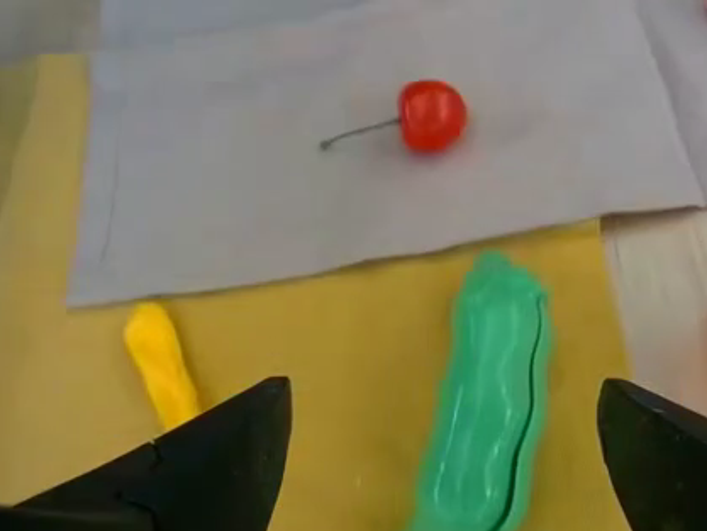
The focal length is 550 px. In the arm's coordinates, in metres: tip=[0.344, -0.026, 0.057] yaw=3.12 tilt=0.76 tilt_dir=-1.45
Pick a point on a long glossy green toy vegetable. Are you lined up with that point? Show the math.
Long glossy green toy vegetable: at (472, 499)
Where the gripper would land if lowered vertically: (455, 440)
Gap right in the picture ≈ 0.003 m
Gap up in the picture ≈ -0.015 m
Picture right, in the arm's axes = (cos(yaw), sin(yaw)) = (cos(3.12), sin(3.12)) = (-1.000, 0.022)
Picture up, in the arm's axes = (-sin(yaw), cos(yaw)) = (-0.022, -1.000)
Move = gap right * picture right + gap up * picture up = 0.003 * (-1.000, 0.022) + (-0.015) * (-0.022, -1.000) = (-0.003, 0.015) m
Target = tip + move = (0.344, -0.026) + (-0.003, 0.015) = (0.341, -0.011) m
Distance to move = sqrt((-0.003)^2 + 0.015^2) = 0.015 m
Lined up (within 0.02 m)? 0.015 < 0.02, so yes
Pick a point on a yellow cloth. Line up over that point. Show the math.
Yellow cloth: at (5, 401)
Where the gripper would land if lowered vertically: (455, 440)
Gap right in the picture ≈ -0.155 m
Gap up in the picture ≈ 0.020 m
Picture right, in the arm's axes = (cos(yaw), sin(yaw)) = (cos(3.12), sin(3.12)) = (-1.000, 0.022)
Picture up, in the arm's axes = (-sin(yaw), cos(yaw)) = (-0.022, -1.000)
Move = gap right * picture right + gap up * picture up = -0.155 * (-1.000, 0.022) + 0.020 * (-0.022, -1.000) = (0.155, -0.023) m
Target = tip + move = (0.344, -0.026) + (0.155, -0.023) = (0.499, -0.049) m
Distance to move = sqrt(0.155^2 + (-0.023)^2) = 0.157 m
Already lined up (within 0.02 m)? 0.157 >= 0.02, so no
